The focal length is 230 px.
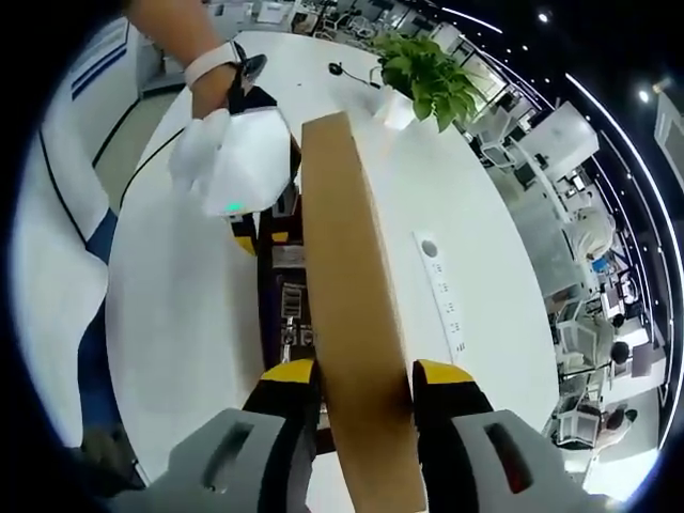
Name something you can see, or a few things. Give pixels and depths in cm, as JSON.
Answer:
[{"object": "raised lid", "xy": [353, 278], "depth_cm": 11.4}]

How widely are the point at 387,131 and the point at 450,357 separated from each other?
24.07 inches

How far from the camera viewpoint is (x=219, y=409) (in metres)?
0.20

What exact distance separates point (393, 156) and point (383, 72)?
26.1 cm

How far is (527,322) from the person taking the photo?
0.53m

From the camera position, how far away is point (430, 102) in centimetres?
47.9

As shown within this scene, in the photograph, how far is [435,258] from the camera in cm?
44.6

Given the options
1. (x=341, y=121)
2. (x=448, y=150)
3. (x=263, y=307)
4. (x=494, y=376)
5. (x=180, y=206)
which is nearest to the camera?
(x=341, y=121)

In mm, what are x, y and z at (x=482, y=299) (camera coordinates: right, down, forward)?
(296, 91, 466)

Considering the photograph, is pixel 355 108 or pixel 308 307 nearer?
pixel 308 307

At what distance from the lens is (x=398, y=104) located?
52.9cm

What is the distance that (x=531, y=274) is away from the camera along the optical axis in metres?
0.67

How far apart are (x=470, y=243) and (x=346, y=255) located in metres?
0.51

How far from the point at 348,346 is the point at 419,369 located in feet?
0.12

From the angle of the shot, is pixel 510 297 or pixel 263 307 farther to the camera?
pixel 510 297

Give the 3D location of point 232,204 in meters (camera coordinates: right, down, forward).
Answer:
(-0.083, -0.038, 0.131)

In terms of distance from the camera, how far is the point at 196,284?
25.2 centimetres

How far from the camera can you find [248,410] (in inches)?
2.40
